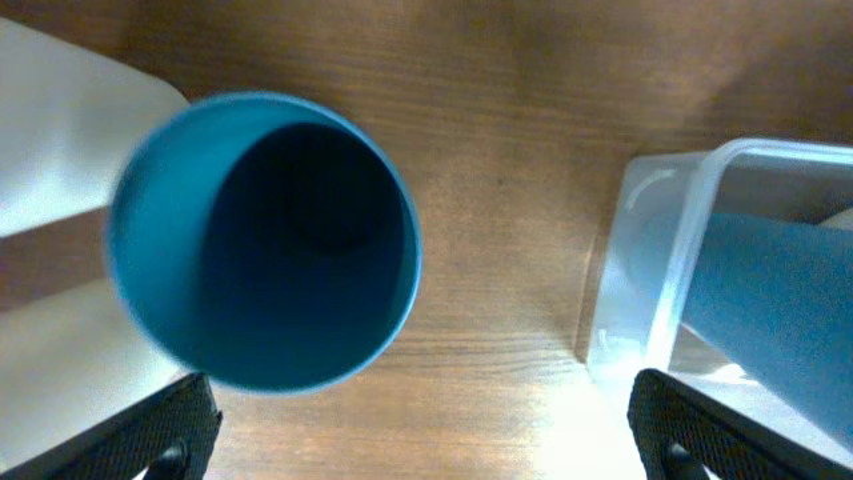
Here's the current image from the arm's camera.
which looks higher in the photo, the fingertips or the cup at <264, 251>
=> the cup at <264, 251>
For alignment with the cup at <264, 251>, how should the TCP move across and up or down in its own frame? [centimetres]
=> left by 9 cm and down by 3 cm
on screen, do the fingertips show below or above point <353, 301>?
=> below
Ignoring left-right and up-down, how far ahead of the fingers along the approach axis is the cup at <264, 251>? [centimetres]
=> approx. 13 cm
